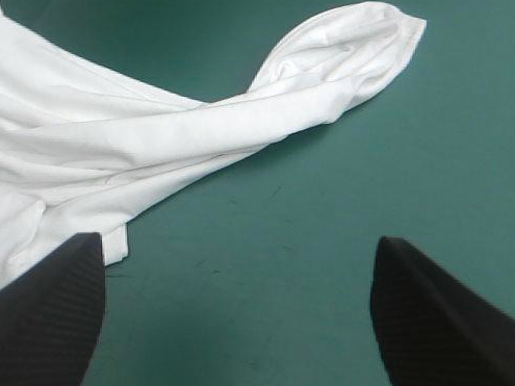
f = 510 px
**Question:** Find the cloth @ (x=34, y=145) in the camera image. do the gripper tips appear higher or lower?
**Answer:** In the camera image, the gripper tips appear lower than the cloth @ (x=34, y=145).

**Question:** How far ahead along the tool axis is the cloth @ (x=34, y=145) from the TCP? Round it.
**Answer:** About 0.27 metres.

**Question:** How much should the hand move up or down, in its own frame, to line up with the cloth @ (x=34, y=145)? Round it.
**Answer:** Move 0.08 metres down.

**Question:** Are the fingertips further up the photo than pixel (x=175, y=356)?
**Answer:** Yes.

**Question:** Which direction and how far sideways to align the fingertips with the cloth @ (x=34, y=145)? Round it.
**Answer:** That's 0.16 metres to the left.

